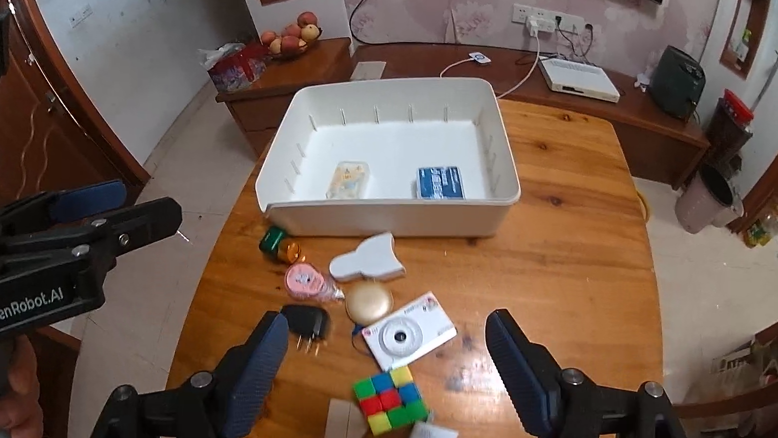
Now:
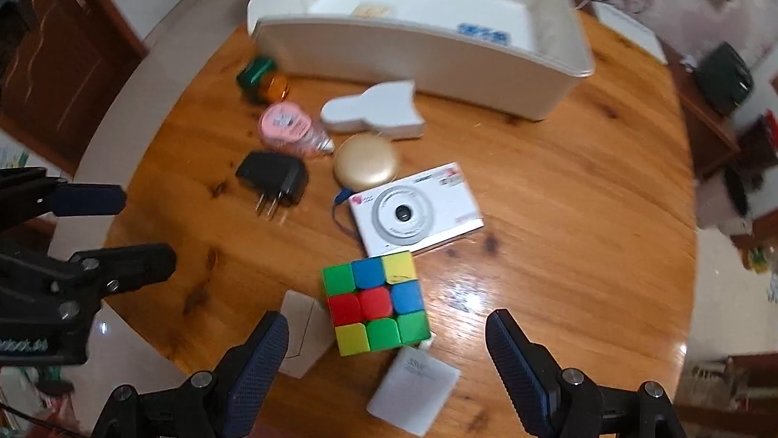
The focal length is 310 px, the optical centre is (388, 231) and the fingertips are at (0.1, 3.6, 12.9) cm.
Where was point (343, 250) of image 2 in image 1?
[364, 366]
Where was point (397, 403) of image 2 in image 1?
out of view
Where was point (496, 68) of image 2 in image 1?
[449, 214]
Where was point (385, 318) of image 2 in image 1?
[398, 407]
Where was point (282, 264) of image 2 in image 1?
[322, 382]
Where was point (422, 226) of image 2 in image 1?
[414, 343]
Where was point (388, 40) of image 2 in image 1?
[366, 210]
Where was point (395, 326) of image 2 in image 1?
[405, 411]
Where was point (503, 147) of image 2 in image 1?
[467, 267]
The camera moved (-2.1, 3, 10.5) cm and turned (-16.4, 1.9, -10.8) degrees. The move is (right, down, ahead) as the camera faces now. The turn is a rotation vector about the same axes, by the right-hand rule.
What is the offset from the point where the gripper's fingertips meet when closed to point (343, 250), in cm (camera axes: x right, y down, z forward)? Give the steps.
In image 1: (364, 366)
Lens distortion: too large to triangulate
Depth by eye ≈ 23.6 cm
Right of the camera = (x - centre x) · depth / focal length = (343 - 388) · 23.6 / 310 = -3.4 cm
Down from the camera = (y - centre y) · depth / focal length = (250 - 231) · 23.6 / 310 = 1.4 cm
From the fingertips = (right, down, depth) - fingertips = (-3.4, 1.4, 23.6) - (0.1, 3.6, 12.9) = (-3.5, -2.2, 10.7) cm
Between the fingers? no
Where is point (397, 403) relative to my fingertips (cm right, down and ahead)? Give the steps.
In image 1: out of view, so can't triangulate
Depth by eye ≈ 18.3 cm
Right of the camera ≈ 0.6 cm
Down from the camera ≈ 11.4 cm
From the fingertips = (right, down, depth) - fingertips = (0.6, 11.4, 18.3) - (0.1, 3.6, 12.9) = (0.5, 7.8, 5.4) cm
Between the fingers? no
